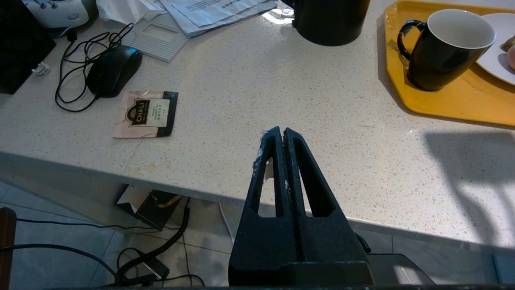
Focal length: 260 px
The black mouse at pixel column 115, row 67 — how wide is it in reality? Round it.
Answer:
7 centimetres
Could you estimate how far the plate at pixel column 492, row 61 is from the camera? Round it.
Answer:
45 centimetres
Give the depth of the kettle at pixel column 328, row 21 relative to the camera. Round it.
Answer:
47 centimetres
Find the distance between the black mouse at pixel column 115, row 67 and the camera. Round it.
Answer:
45 centimetres
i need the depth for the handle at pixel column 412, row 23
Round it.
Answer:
40 centimetres
